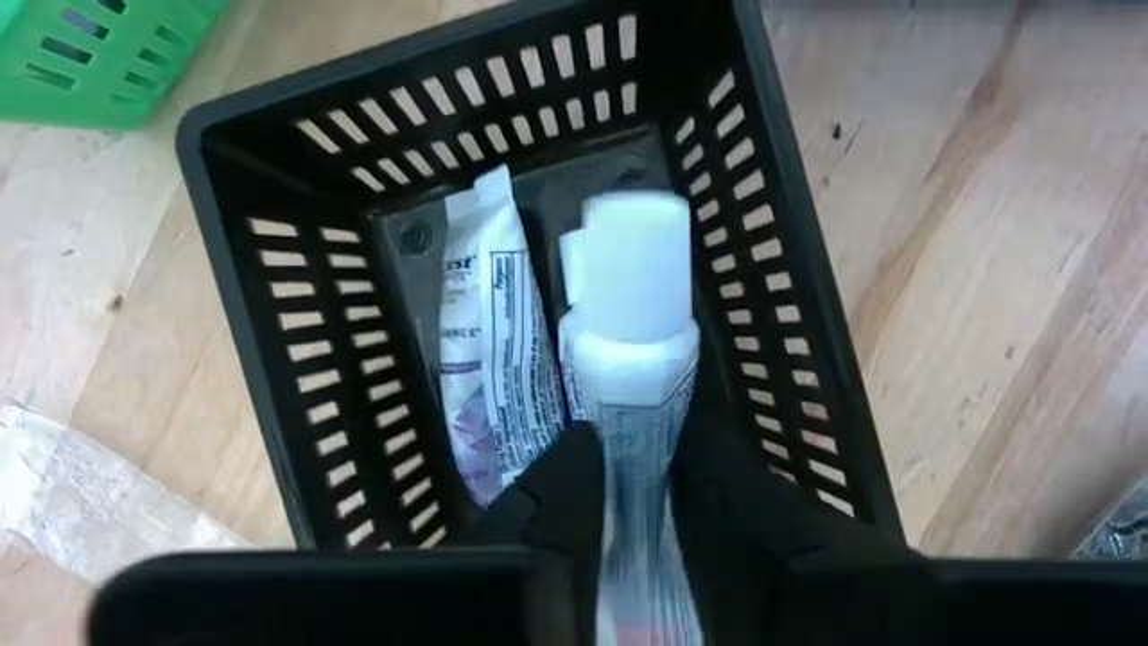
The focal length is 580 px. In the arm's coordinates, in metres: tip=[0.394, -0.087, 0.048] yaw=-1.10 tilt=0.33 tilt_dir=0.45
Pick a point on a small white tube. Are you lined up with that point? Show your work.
Small white tube: at (637, 422)
Spot straight below the gripper: (632, 429)
Gap right in the picture: about 0.000 m
Gap up in the picture: about 0.004 m
Picture right, in the arm's axes = (cos(yaw), sin(yaw)) = (cos(-1.10), sin(-1.10)) = (0.454, -0.891)
Picture up, in the arm's axes = (-sin(yaw), cos(yaw)) = (0.891, 0.454)
Move = gap right * picture right + gap up * picture up = 0.000 * (0.454, -0.891) + 0.004 * (0.891, 0.454) = (0.004, 0.002) m
Goal = tip + move = (0.394, -0.087) + (0.004, 0.002) = (0.398, -0.085) m
Distance to move = sqrt(0.004^2 + 0.002^2) = 0.004 m
Lined up (within 0.02 m)? 0.004 < 0.02, so yes
